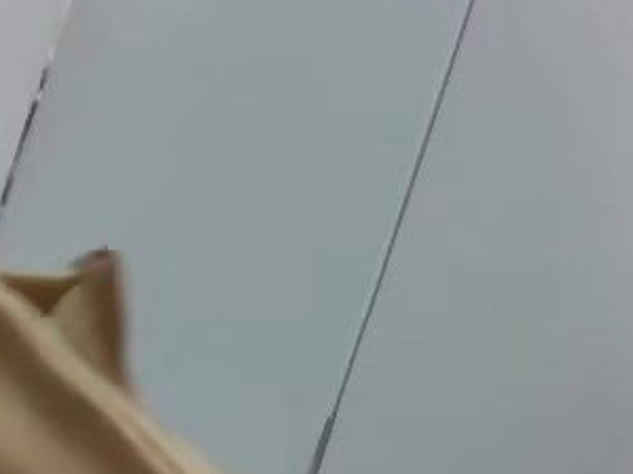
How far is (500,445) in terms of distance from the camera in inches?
23.86

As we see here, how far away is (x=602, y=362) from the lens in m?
0.576

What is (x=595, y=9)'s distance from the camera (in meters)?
0.617

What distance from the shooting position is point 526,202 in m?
0.625

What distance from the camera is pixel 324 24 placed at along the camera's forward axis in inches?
30.09

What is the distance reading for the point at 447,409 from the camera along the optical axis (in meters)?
0.635

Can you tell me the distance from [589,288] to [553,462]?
0.081 meters

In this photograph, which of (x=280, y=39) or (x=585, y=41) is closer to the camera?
(x=585, y=41)

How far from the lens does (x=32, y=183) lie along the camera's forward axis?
96.5cm

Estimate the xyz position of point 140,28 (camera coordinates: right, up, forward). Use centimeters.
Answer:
(-12.2, 14.5, 89.9)

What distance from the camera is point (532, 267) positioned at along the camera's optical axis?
61.5 centimetres

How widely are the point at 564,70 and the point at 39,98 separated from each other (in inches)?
19.32

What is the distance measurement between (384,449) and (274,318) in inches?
4.87

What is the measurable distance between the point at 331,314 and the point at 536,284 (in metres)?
0.138

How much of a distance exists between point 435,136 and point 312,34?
13.3 cm

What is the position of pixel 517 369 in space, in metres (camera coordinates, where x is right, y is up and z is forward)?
(0.096, -0.063, 0.610)

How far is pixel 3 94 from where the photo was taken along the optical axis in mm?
973

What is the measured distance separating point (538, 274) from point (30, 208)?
47.6 cm

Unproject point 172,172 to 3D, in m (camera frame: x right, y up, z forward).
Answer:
(-0.095, 0.042, 0.845)
